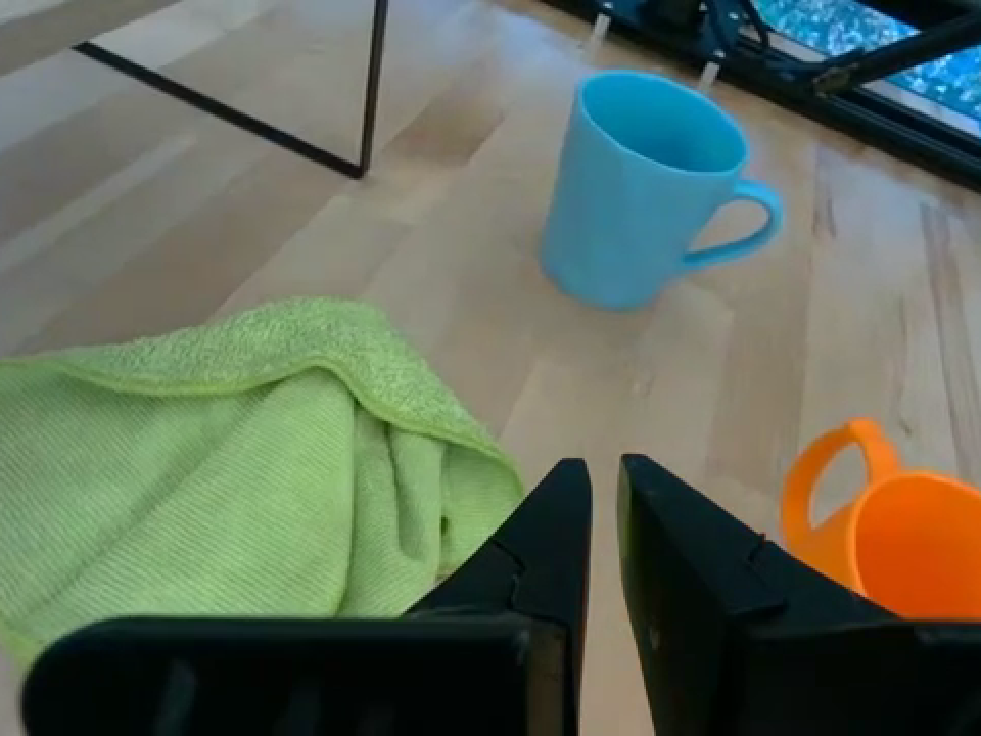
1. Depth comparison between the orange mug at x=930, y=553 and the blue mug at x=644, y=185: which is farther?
The blue mug is the farther one.
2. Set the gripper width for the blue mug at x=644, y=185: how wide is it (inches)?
Around 4.6 in, I'd say.
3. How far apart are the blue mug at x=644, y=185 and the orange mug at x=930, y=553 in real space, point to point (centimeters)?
Straight line: 18.6 cm.
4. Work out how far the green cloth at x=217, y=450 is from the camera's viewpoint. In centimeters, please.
Somewhere near 23.3 cm.
